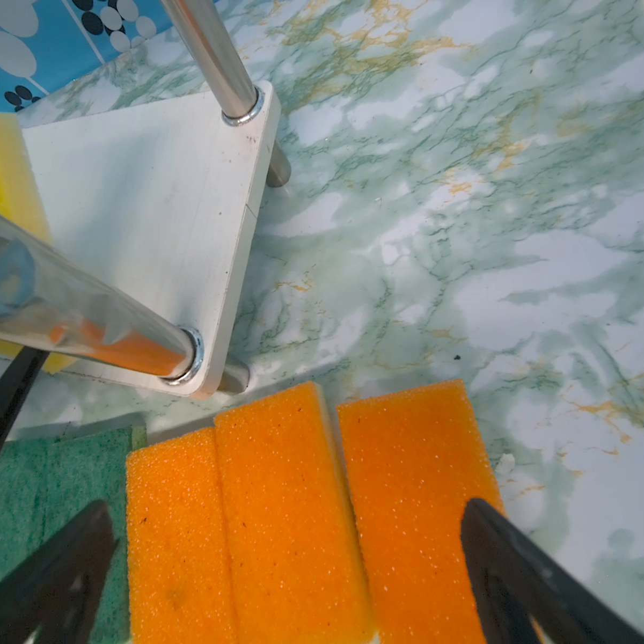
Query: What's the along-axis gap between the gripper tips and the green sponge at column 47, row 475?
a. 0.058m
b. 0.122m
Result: b.
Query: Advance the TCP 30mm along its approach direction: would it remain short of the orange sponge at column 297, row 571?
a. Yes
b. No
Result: a.
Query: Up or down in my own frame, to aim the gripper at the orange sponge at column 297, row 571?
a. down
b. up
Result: a.
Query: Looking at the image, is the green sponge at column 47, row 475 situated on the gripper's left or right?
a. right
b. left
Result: b.
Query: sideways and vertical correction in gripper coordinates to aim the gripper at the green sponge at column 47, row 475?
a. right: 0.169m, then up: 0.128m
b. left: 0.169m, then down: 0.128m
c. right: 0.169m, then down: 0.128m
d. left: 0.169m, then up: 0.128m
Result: b.
